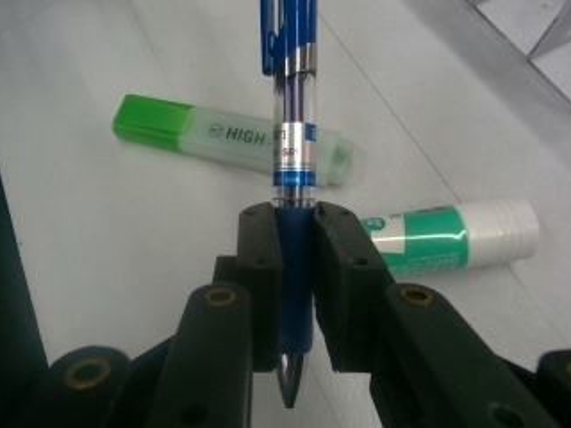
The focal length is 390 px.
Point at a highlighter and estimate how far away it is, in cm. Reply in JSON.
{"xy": [211, 134], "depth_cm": 18.4}
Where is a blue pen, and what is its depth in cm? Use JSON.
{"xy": [288, 20], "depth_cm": 8.9}
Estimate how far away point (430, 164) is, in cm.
17.7
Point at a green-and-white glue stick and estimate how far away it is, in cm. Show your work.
Pixel: (473, 234)
Edges: (448, 205), (456, 267)
Span in pixels = sqrt((456 - 448)^2 + (267 - 205)^2) = 63 px
Actual span: about 2.4 cm
Distance from the camera = focal length * actual span / span in pixels = 390 * 2.4 / 63 = 14.9 cm
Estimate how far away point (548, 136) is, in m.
0.172
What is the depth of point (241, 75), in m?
0.209
